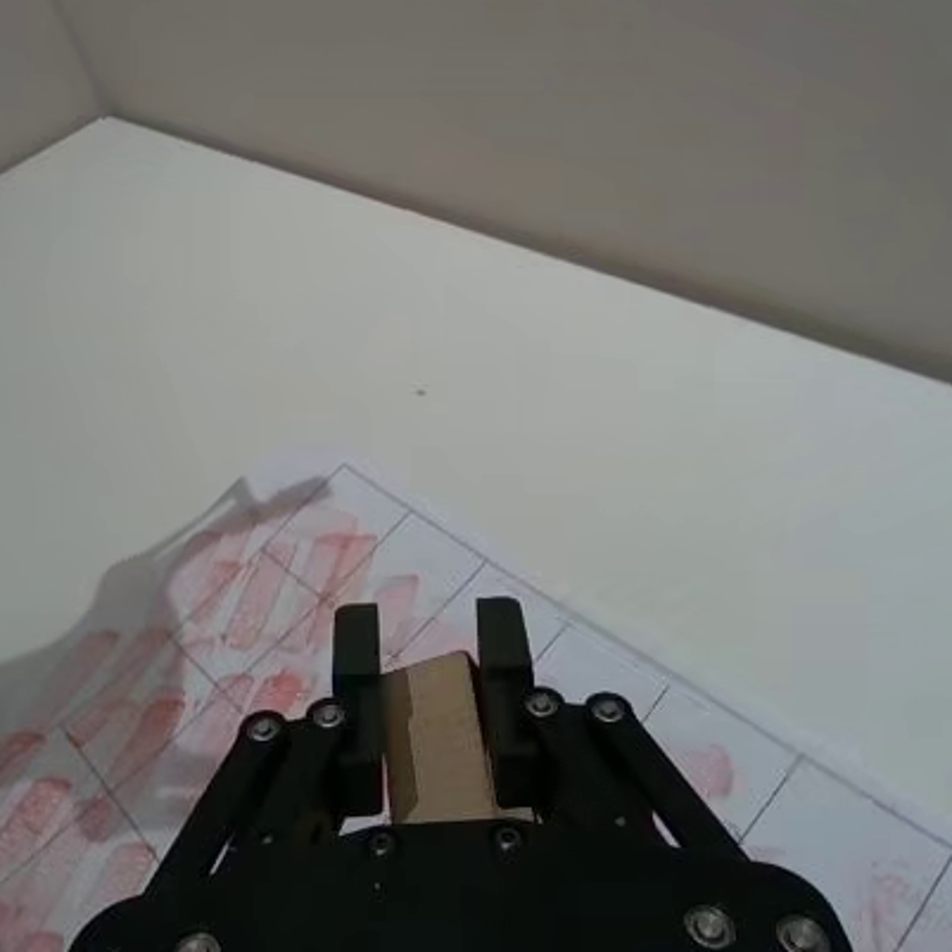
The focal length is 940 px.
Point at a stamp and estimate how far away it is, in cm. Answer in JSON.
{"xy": [440, 734], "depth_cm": 14.8}
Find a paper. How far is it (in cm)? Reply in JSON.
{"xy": [286, 580], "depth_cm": 28.3}
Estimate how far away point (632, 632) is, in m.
0.232
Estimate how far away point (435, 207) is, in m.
0.419
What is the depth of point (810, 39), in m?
0.242
